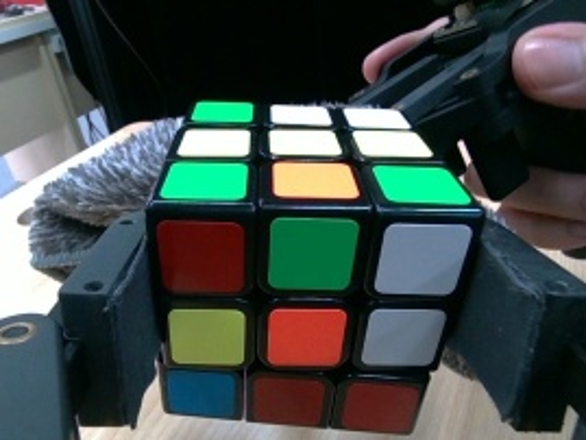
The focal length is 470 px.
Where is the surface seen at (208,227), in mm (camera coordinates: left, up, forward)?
(14, -1, 79)

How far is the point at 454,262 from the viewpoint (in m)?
0.082

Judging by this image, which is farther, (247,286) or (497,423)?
(497,423)

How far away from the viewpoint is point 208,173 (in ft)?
0.285

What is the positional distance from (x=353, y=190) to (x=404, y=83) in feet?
0.378

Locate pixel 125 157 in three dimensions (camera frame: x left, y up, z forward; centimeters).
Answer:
(5.1, 1.9, 14.1)

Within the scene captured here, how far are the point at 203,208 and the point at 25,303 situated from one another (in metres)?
0.337

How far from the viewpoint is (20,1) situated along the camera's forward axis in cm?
181.3

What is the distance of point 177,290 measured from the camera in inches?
3.33

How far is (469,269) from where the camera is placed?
0.273ft

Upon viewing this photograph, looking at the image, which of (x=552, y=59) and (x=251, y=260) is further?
(x=552, y=59)

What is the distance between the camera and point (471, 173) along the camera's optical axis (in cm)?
18.6

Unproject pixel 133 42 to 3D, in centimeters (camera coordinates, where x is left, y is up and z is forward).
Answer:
(48.6, 54.0, 141.6)

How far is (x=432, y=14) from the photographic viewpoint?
107.8cm

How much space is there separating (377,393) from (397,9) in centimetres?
114.5

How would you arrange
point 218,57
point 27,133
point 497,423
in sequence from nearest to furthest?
point 497,423 < point 218,57 < point 27,133

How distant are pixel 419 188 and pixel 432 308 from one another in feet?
0.073

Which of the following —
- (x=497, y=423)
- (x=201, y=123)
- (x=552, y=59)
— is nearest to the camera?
(x=201, y=123)

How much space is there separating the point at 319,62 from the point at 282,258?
124.4cm

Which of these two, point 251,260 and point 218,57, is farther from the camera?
point 218,57

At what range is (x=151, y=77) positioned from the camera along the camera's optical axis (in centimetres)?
148.0

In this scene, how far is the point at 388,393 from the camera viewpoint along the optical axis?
0.318ft
